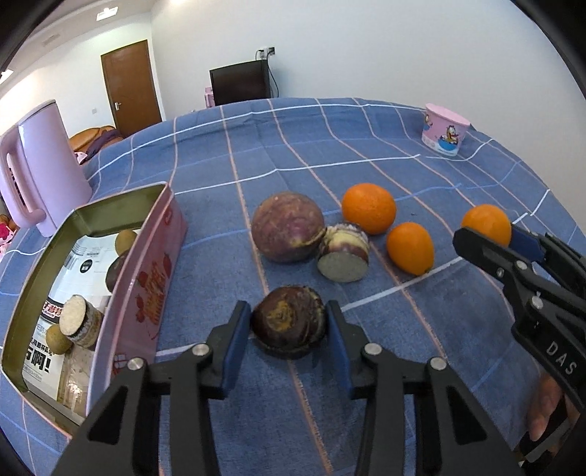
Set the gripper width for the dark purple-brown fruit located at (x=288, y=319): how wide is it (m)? I'd estimate 0.038 meters.
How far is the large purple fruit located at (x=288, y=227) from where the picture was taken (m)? Looks like 0.133 meters.
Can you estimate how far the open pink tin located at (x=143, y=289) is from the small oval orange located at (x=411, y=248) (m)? Estimated: 0.175 meters.
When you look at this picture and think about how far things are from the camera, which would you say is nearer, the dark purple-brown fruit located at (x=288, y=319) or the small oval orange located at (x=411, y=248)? The dark purple-brown fruit is closer to the camera.
